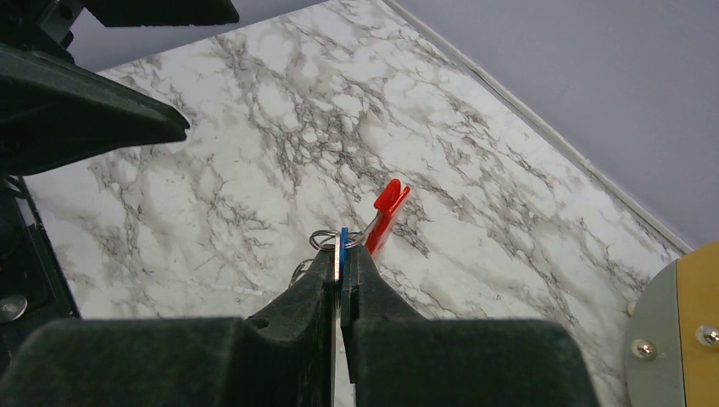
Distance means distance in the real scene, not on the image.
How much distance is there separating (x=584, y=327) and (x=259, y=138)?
52.2cm

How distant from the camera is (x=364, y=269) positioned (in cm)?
11.3

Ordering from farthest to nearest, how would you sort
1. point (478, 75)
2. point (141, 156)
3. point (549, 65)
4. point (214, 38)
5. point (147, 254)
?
point (478, 75), point (214, 38), point (549, 65), point (141, 156), point (147, 254)

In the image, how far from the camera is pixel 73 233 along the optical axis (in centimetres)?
45.0

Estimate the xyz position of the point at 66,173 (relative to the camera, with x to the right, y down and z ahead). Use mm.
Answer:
(-399, -44, 490)

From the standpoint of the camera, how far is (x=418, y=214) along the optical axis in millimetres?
526

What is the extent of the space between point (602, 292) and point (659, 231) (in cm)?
17.0

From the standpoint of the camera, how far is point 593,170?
0.616 metres

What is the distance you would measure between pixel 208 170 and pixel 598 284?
569mm

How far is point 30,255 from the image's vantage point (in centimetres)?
42.3

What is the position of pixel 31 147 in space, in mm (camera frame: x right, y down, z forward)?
(-125, -22, 138)

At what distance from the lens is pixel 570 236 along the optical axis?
54.0cm

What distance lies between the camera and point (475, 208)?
0.544 metres

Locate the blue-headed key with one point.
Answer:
(343, 243)

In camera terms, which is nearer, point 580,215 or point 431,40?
point 580,215

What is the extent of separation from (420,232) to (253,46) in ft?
1.491

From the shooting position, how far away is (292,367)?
0.162ft
